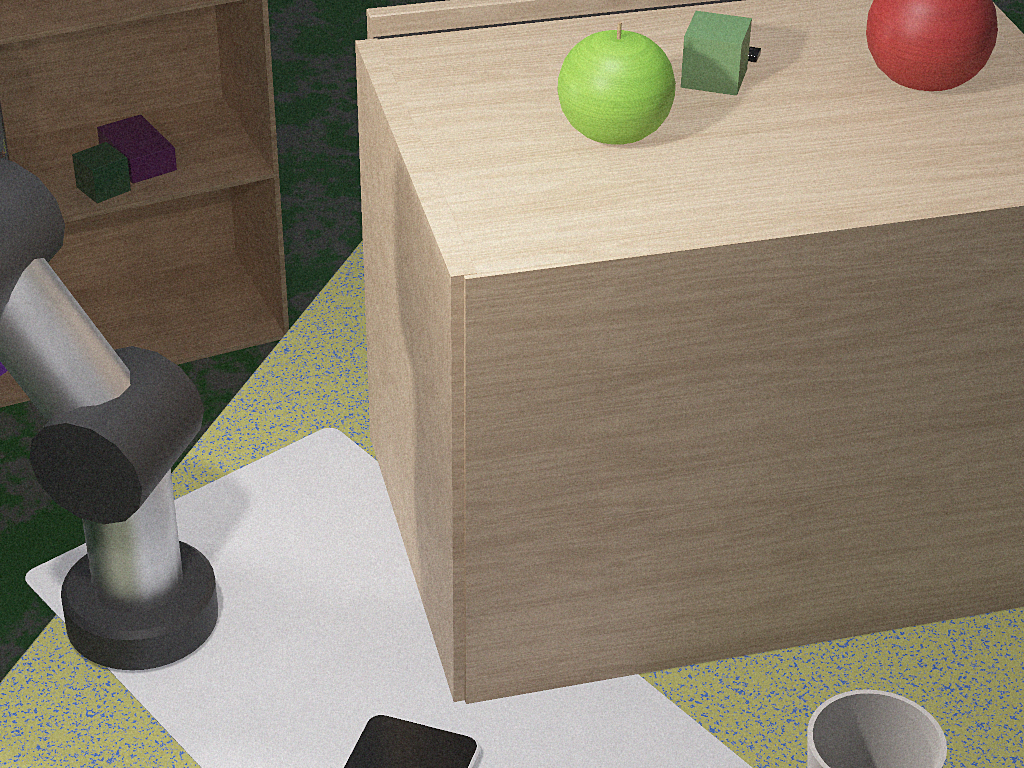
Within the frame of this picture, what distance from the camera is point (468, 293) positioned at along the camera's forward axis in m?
1.11

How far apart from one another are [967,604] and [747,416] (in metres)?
0.26

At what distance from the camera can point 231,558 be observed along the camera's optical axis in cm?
140.8

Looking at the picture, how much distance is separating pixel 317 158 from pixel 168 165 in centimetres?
63.0

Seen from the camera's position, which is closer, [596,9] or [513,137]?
[513,137]

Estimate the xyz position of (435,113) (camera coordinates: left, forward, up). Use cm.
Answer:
(4.7, 124.6, 16.4)

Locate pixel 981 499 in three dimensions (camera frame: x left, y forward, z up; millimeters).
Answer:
(-299, 1306, -74)

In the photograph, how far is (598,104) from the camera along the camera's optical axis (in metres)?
1.18

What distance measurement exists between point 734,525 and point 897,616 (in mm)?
161

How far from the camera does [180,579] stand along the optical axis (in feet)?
4.37

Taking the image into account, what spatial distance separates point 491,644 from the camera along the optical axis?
1.27 m

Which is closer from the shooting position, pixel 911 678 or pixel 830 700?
pixel 830 700

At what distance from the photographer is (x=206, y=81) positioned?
10.057ft

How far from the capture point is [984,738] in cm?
128.4

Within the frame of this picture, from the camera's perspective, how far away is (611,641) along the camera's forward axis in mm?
1300

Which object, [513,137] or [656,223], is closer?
[656,223]

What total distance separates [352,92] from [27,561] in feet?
4.30
